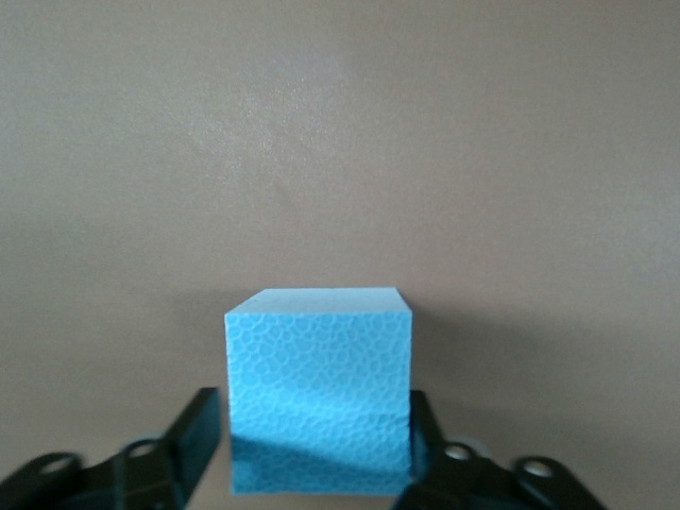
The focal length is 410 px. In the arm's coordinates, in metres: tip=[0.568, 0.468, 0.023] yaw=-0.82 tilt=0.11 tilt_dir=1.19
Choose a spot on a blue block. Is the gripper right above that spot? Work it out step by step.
Blue block: at (320, 388)
Going straight down, the gripper lands at: (315, 406)
Gap right in the picture ≈ 0.005 m
Gap up in the picture ≈ 0.019 m
Picture right, in the arm's axes = (cos(yaw), sin(yaw)) = (cos(-0.82), sin(-0.82)) = (0.682, -0.731)
Picture up, in the arm's axes = (-sin(yaw), cos(yaw)) = (0.731, 0.682)
Move = gap right × picture right + gap up × picture up = 0.005 × (0.682, -0.731) + 0.019 × (0.731, 0.682) = (0.017, 0.009) m
New position = tip + move = (0.568, 0.468) + (0.017, 0.009) = (0.585, 0.477) m
Length of the move = √(0.017² + 0.009²) = 0.019 m
Lined up (within 0.02 m)? 0.019 < 0.02, so yes
